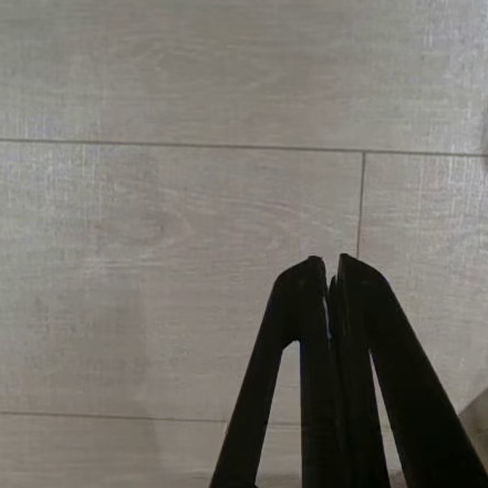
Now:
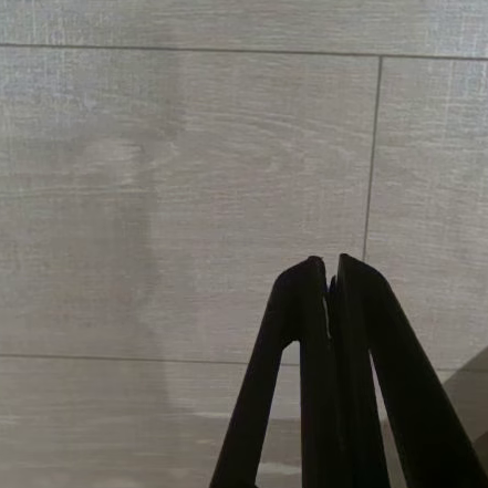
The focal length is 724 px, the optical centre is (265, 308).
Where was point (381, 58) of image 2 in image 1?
[364, 153]
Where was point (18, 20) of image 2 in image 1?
[64, 121]
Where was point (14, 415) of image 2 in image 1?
[34, 471]
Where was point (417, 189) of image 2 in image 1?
[398, 263]
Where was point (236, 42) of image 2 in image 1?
[243, 140]
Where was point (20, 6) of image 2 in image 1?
[66, 110]
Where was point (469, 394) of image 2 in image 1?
hidden
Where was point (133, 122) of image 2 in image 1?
[155, 205]
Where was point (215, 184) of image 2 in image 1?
[223, 258]
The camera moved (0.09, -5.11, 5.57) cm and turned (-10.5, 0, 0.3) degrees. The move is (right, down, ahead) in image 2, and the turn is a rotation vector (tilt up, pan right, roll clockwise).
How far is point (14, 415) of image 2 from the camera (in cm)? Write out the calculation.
Same point in image 1: (34, 471)
Lens distortion: small
Corrected for the turn = (34, 471) rotated by (10.5, 0, -0.3) degrees = (40, 337)
Parallax in y = 337 - 415 = -78 px
Pixels from centre = 337 - 308 = 29 px
Depth = (focal length * move down - pixels from centre * move ahead) / parallax = (724 * (-5.11) - 29 * 5.57) / (-78) = (-3699.64 - 161.53) / (-78) = -3861.17 / (-78) = 49.5 cm
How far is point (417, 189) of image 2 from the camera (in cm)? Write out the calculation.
Same point in image 1: (398, 263)
Lens distortion: small
Corrected for the turn = (398, 263) rotated by (10.5, 0, -0.3) degrees = (401, 126)
Parallax in y = 126 - 189 = -63 px
Pixels from centre = 126 - 308 = -182 px
Depth = (focal length * move down - pixels from centre * move ahead) / parallax = (724 * (-5.11) - (-182) * 5.57) / (-63) = (-3699.64 - (-1013.74)) / (-63) = -2685.9 / (-63) = 42.6 cm
